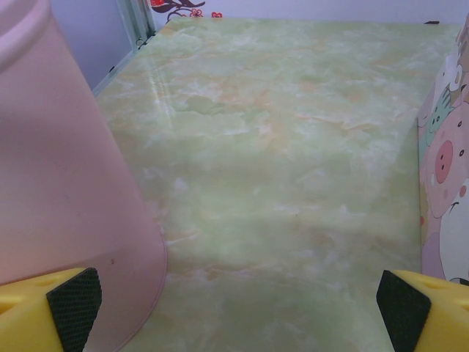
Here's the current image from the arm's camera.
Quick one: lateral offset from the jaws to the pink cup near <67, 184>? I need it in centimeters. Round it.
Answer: It's 5 centimeters to the left.
